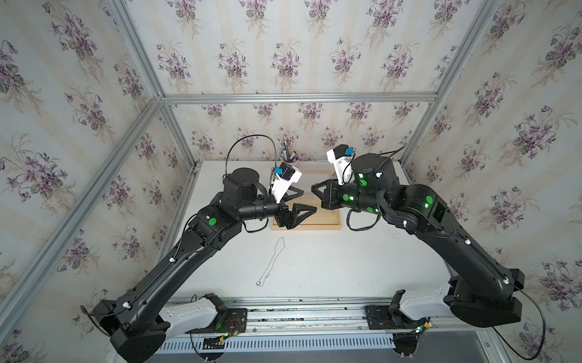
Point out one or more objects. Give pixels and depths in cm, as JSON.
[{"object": "left silver necklace", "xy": [279, 245], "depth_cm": 92.3}]
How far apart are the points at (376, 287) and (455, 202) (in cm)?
48.3
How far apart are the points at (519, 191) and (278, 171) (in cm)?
73.3
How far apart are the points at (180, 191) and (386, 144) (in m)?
1.123
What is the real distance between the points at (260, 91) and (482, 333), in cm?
120.7
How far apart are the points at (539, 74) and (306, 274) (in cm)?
93.6
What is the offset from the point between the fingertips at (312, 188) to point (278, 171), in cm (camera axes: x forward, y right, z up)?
-9.4, -8.5, 4.0
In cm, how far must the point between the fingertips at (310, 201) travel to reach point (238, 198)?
20.7
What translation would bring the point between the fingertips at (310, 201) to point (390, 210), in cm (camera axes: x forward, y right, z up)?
-19.0, 12.8, -0.1
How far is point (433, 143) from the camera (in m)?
1.037
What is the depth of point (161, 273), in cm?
39.9
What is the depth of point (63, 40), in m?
0.563
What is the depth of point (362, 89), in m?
0.972
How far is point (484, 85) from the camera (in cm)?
77.5
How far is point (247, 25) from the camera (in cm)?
78.8
